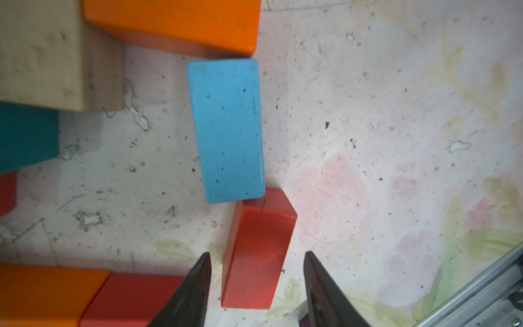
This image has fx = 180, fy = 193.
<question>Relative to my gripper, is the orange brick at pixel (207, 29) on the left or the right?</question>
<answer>left</answer>
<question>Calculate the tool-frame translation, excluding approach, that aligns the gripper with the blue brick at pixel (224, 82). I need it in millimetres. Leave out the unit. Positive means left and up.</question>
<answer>[14, 81]</answer>
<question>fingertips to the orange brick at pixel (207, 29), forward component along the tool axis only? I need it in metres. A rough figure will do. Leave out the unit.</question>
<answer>0.02</answer>
